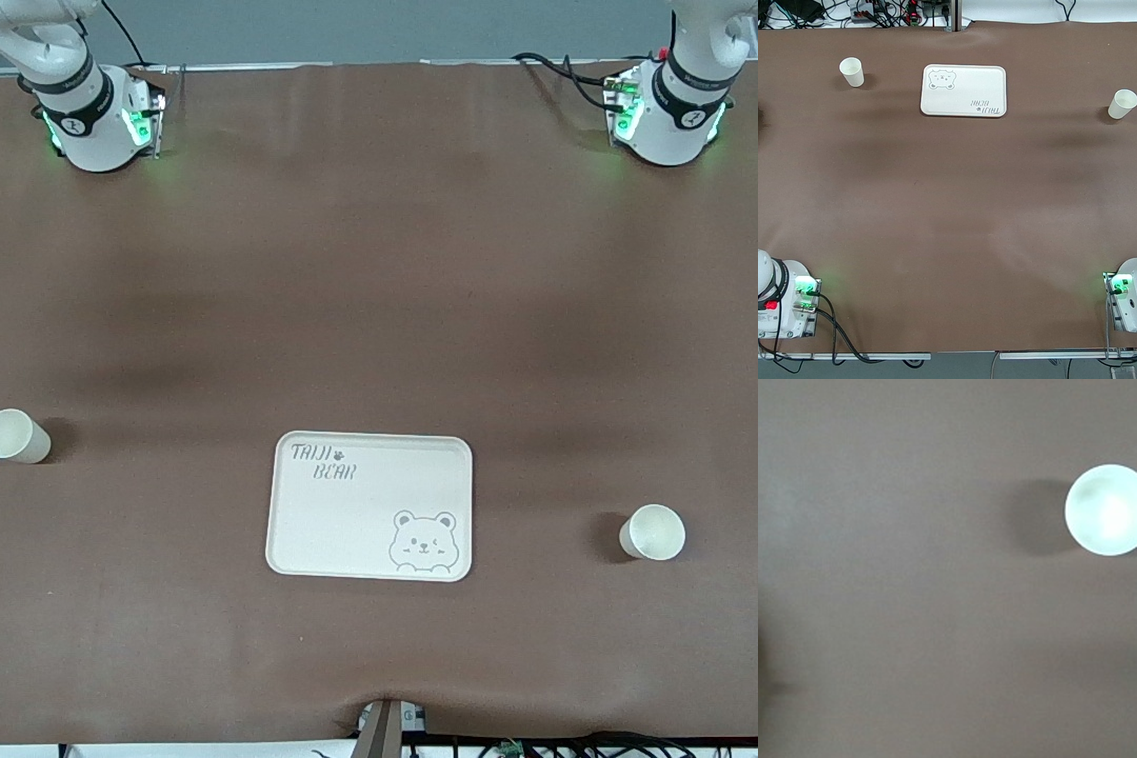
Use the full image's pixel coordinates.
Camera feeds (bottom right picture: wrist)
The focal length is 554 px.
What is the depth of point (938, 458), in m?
0.547
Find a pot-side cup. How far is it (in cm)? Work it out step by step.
Position in the image: (1110, 509)
Endpoints: (1110, 464), (1110, 556)
Apparent size = 556 - 464 = 92 px
Physical size ~ 7.8 cm
Distance from the camera = focal length * physical size / apparent size = 554 * 7.8 / 92 = 47.0 cm
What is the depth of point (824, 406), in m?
0.543
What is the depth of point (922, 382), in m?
0.542
